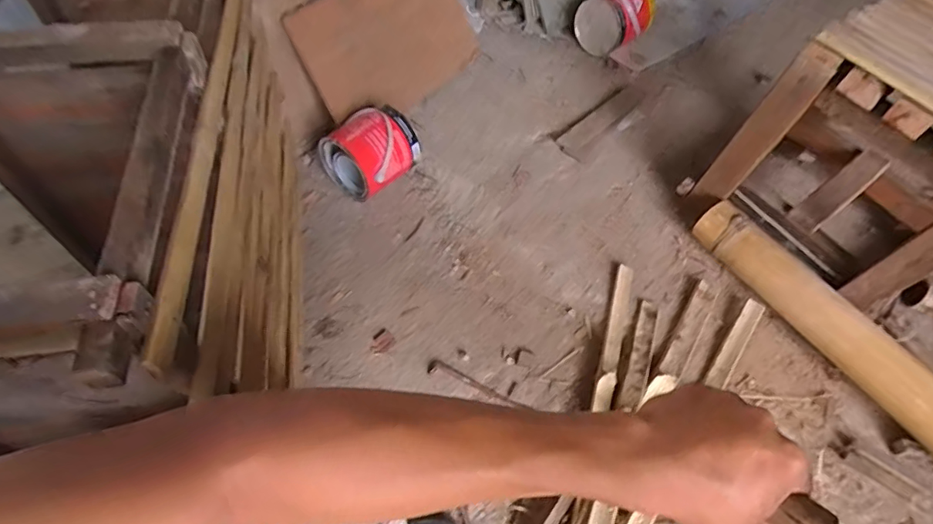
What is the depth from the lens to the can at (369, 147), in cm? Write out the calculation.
Edge pixels: (332, 181), (408, 120)
Physical size parallel to the image plane ≈ 21.1 cm
Size in the image = √((408 − 332)² + (181 − 120)²) = 97 px
Focal length ≈ 510 px
Depth = focal length × physical size / size in the image = 510 × 21.1 / 97 = 110.9 cm
